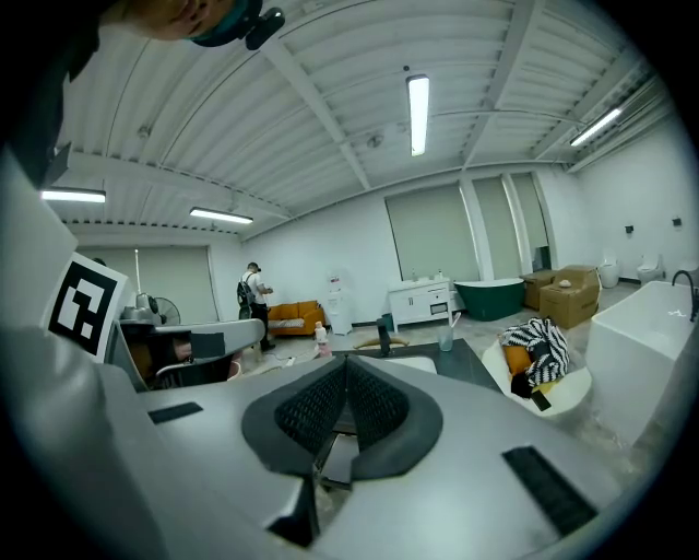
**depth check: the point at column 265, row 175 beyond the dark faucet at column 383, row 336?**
Yes.

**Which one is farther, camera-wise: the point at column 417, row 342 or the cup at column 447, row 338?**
The point at column 417, row 342.

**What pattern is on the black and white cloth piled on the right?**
Wavy zebra-like stripes

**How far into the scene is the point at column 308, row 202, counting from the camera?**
335 centimeters.

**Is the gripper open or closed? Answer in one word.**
Open

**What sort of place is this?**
A bathroom fixtures showroom or workshop

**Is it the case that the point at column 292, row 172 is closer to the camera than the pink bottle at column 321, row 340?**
No.

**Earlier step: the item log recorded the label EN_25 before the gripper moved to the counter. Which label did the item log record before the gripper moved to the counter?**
The item log recorded the label EN_25.

